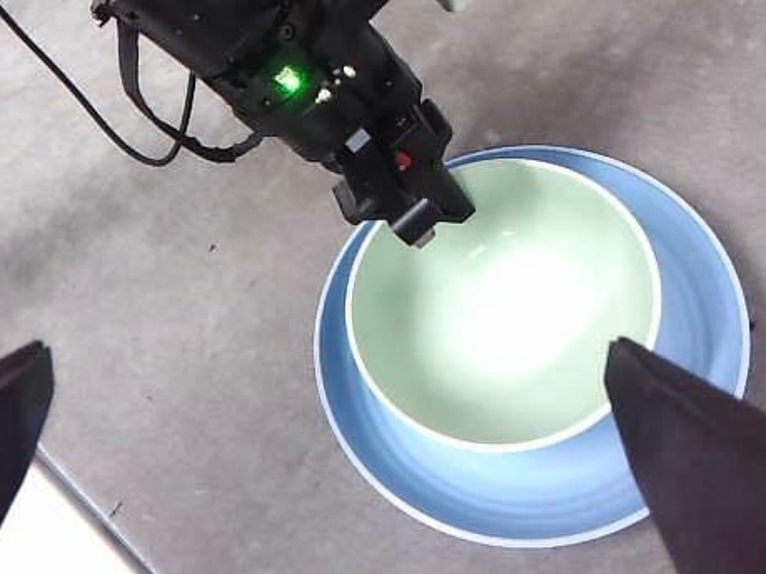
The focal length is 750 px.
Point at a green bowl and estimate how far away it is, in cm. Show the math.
Pixel: (484, 327)
Edge pixels: (418, 426), (587, 179)
Span in the image = √((587 − 418)² + (426 − 179)²) = 299 px
Real span ≈ 13.9 cm
Depth = focal length × real span / span in the image = 750 × 13.9 / 299 = 34.9 cm
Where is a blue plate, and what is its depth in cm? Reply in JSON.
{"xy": [569, 493], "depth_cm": 32.7}
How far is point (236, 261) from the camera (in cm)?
46.3
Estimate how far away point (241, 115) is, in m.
0.30
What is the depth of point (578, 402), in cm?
34.9
